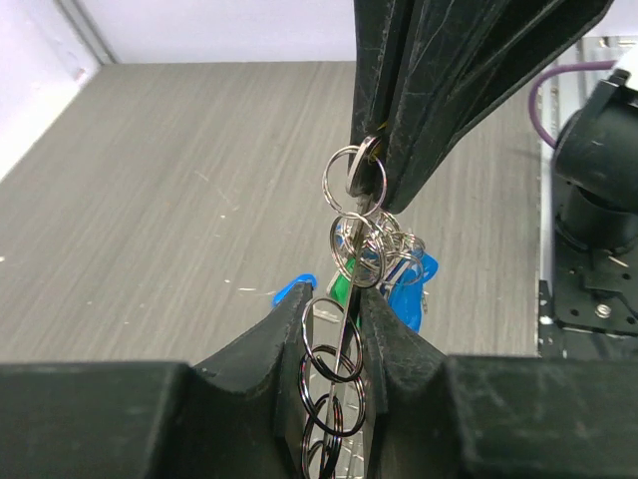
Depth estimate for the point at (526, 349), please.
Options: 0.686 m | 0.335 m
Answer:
0.335 m
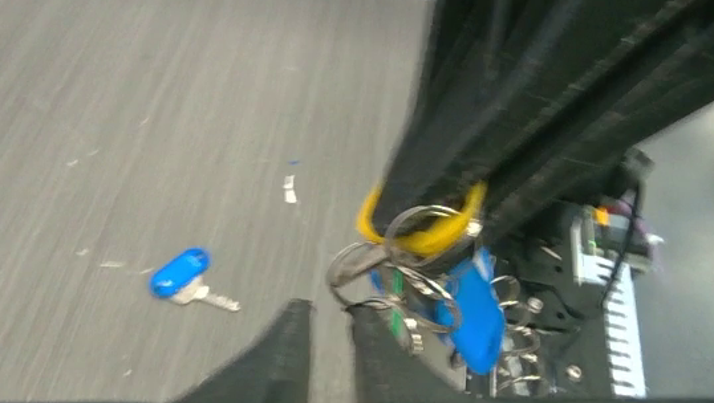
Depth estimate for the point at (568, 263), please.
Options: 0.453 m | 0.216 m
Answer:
0.453 m
